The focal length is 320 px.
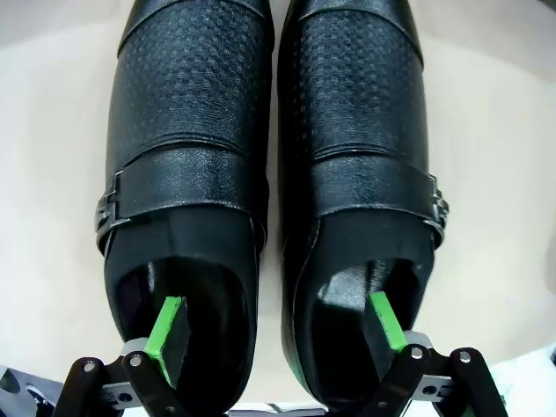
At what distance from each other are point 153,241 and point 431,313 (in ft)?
0.809

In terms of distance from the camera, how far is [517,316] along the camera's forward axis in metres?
0.274

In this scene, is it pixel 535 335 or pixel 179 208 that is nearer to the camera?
pixel 179 208

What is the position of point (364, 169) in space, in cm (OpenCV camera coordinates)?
(3.4, -1.5, 12.2)

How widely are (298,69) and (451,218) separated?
170mm

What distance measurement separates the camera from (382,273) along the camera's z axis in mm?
126

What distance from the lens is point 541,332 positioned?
0.294 m

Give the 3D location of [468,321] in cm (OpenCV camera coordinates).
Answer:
(18.9, 11.1, 26.3)

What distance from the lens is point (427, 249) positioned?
0.405ft

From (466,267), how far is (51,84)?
1.170 ft

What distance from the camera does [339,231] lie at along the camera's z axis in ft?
0.387

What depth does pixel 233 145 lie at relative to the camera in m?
0.120

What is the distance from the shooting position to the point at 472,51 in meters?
0.187

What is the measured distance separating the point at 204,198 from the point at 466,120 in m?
0.201

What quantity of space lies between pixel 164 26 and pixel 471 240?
267 mm

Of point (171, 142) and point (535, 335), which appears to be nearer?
point (171, 142)

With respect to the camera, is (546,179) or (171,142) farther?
(546,179)

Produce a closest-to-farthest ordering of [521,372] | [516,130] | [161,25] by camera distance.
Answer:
1. [161,25]
2. [516,130]
3. [521,372]

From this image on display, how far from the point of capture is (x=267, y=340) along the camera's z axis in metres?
0.243

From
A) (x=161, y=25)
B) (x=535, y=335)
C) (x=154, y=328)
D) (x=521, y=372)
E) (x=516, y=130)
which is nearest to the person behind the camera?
(x=154, y=328)

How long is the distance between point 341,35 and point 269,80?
4.1 centimetres

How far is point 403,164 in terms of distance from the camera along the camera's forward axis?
12.5 cm

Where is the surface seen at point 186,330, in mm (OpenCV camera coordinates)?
(-39, 52, 125)
